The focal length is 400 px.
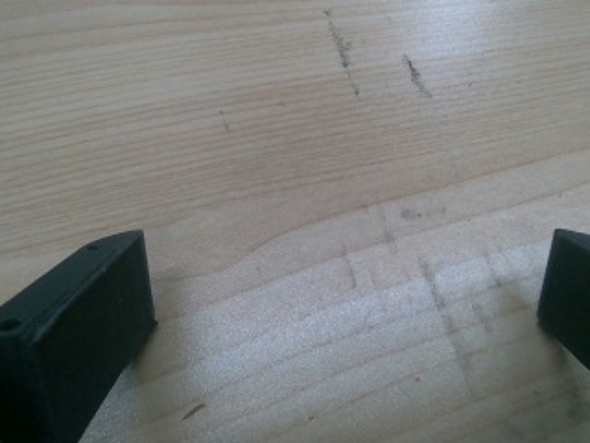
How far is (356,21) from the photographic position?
14.3 cm

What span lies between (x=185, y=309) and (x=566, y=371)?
0.297 ft

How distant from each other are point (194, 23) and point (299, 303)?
110 millimetres

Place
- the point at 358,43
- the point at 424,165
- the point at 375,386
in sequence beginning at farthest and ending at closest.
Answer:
the point at 358,43
the point at 424,165
the point at 375,386

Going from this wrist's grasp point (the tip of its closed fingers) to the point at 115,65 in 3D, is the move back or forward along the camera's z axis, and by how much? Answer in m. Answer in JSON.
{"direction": "forward", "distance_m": 0.023}

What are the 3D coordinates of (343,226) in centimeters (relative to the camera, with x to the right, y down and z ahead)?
(1.3, 0.1, 10.7)

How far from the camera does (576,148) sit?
0.381 feet

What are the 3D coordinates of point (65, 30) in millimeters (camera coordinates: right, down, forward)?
(-83, -69, 145)

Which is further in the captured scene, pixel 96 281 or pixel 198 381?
pixel 198 381

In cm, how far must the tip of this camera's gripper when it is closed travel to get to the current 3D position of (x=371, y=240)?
1.2

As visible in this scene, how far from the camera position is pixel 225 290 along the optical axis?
0.100 meters

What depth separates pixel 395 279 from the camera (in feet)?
0.329

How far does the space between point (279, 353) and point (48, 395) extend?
4.8 cm

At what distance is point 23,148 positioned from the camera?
4.82 inches

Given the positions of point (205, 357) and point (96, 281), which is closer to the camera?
point (96, 281)

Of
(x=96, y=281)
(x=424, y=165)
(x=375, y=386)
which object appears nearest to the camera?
(x=96, y=281)

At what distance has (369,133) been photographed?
12.1 cm

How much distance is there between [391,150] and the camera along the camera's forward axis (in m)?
0.118

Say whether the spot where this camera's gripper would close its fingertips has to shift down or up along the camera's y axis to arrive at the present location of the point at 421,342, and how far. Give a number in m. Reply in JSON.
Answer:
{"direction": "down", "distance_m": 0.021}

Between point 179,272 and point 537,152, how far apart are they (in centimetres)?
10.7

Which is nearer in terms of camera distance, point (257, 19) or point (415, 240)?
point (415, 240)

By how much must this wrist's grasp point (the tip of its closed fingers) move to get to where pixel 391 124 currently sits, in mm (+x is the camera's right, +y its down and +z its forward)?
(18, -37, 8)

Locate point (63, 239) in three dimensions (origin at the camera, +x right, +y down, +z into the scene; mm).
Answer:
(-62, 5, 108)

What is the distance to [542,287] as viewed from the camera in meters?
0.093

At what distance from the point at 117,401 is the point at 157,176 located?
2.35 inches

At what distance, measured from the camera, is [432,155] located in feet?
0.381
